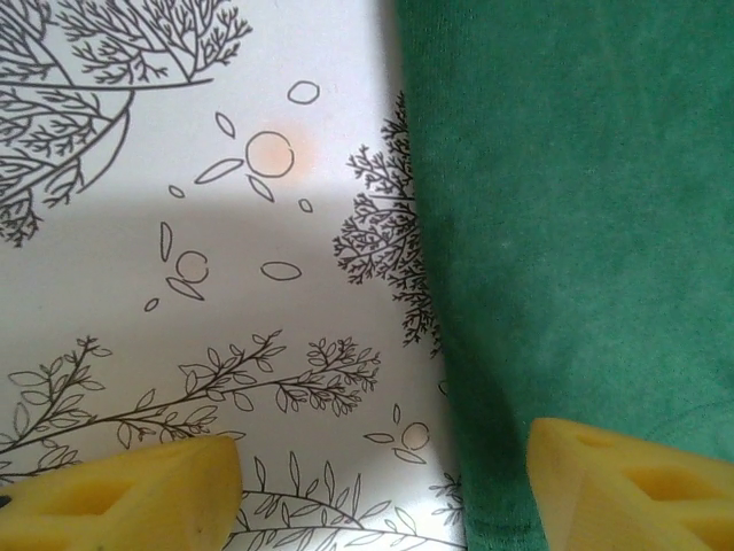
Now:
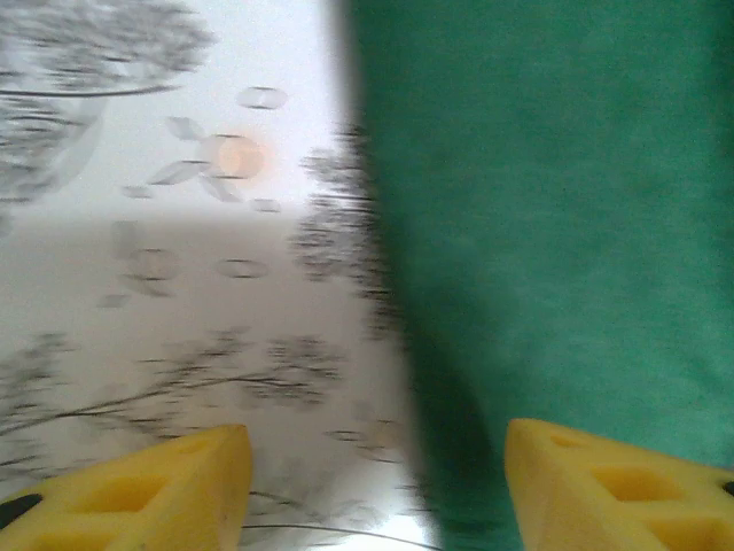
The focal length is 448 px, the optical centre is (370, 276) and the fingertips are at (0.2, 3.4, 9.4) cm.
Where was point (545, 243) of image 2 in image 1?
[585, 246]
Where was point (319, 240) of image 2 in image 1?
[356, 241]
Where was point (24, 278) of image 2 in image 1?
[62, 278]
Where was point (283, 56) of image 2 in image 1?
[324, 48]
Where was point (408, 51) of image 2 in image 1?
[455, 44]
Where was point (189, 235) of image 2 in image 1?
[229, 235]
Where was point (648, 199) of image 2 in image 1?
[689, 201]
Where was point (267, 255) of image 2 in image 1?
[305, 256]
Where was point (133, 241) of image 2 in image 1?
[175, 241]
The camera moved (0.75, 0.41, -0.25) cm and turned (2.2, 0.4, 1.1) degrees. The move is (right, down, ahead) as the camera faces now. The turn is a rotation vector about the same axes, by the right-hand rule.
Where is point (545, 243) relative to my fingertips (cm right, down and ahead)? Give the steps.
Match in image 1: (585, 246)
Lens distortion: small
Without the rotation = (585, 246) rotated by (-2.2, -0.4, -1.1) degrees = (580, 259)
Shift in x = 580 - 545 = 35 px
Pixels from centre = 580 - 370 = 210 px
Depth = (focal length * move right - pixels from centre * move ahead) / shift = (448 * 0.75 - 210 * (-0.25)) / 35 = (336 - (-52.5)) / 35 = 388.5 / 35 = 11.1 cm
Right of the camera = (x - centre x) * depth / focal length = (545 - 370) * 11.1 / 448 = 4.3 cm
Down from the camera = (y - centre y) * depth / focal length = (243 - 276) * 11.1 / 448 = -0.8 cm
Offset = (right, down, depth) - fingertips = (4.3, -0.8, 11.1) - (0.2, 3.4, 9.4) = (4.1, -4.2, 1.7) cm
Would closing now pinch that exact spot? no
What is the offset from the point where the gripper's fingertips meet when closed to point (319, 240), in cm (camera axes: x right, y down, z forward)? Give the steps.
Match in image 1: (356, 241)
Lens distortion: small
Without the rotation = (356, 241) rotated by (-2.2, -0.4, -1.1) degrees = (352, 259)
Shift in x = 352 - 319 = 33 px
Pixels from centre = 352 - 370 = -18 px
Depth = (focal length * move right - pixels from centre * move ahead) / shift = (448 * 0.75 - (-18) * (-0.25)) / 33 = (336 - 4.5) / 33 = 331.5 / 33 = 10.0 cm
Right of the camera = (x - centre x) * depth / focal length = (319 - 370) * 10.0 / 448 = -1.1 cm
Down from the camera = (y - centre y) * depth / focal length = (240 - 276) * 10.0 / 448 = -0.8 cm
Offset = (right, down, depth) - fingertips = (-1.1, -0.8, 10.0) - (0.2, 3.4, 9.4) = (-1.3, -4.2, 0.6) cm
Would closing now pinch that exact spot? no
